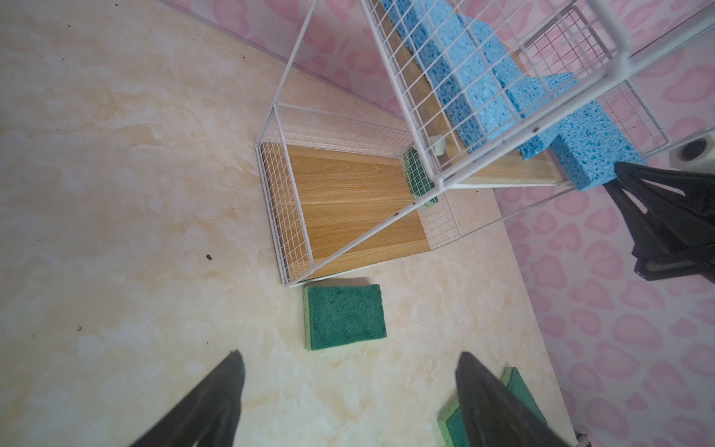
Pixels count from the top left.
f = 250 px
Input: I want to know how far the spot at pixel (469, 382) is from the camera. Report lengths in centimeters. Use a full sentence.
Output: The spot at pixel (469, 382) sits 8.7 centimeters from the camera.
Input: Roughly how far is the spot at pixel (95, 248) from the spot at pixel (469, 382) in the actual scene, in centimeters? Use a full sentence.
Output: The segment joining the spot at pixel (95, 248) and the spot at pixel (469, 382) has a length of 30.9 centimeters.
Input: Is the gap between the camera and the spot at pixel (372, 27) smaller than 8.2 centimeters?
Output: no
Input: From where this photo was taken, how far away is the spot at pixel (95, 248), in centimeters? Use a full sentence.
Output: The range from the camera to the spot at pixel (95, 248) is 22.8 centimeters.
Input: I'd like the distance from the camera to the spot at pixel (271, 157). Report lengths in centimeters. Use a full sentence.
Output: The camera is separated from the spot at pixel (271, 157) by 34.7 centimeters.
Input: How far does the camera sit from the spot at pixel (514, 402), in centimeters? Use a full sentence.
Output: The distance between the lens and the spot at pixel (514, 402) is 7.0 centimeters.
